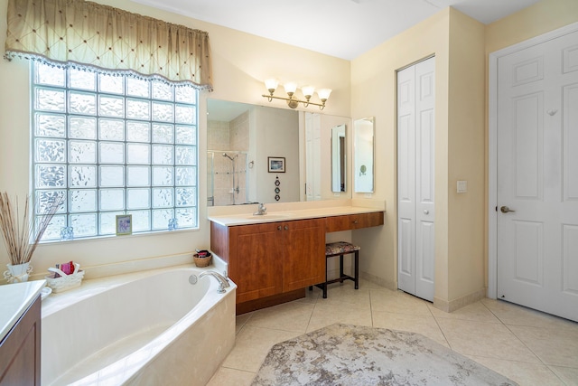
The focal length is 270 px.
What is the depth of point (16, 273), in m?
1.73
